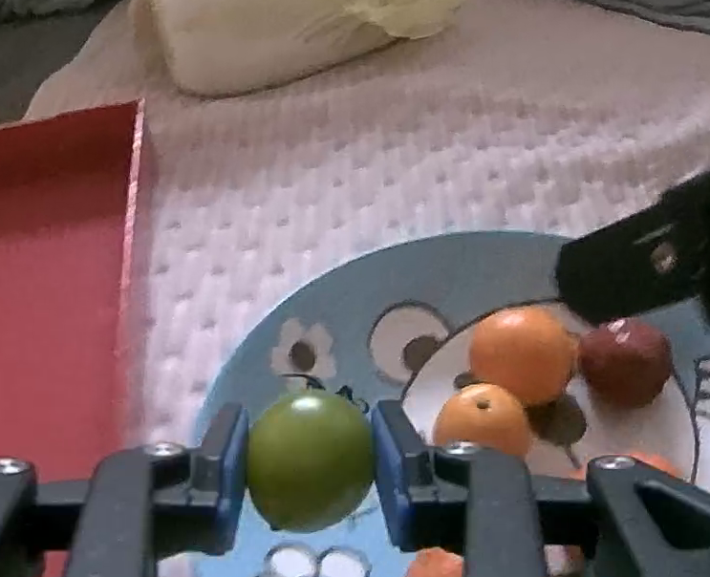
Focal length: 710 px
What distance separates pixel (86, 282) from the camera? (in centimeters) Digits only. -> 27.4
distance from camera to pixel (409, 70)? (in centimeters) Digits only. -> 39.8
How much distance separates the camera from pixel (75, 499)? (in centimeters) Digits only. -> 9.2
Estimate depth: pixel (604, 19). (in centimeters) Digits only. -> 47.0
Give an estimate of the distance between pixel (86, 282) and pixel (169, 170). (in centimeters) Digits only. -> 8.2
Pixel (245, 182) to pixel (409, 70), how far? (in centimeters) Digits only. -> 13.4
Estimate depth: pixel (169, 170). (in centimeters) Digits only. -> 33.3
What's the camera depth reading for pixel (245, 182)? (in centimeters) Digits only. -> 32.6
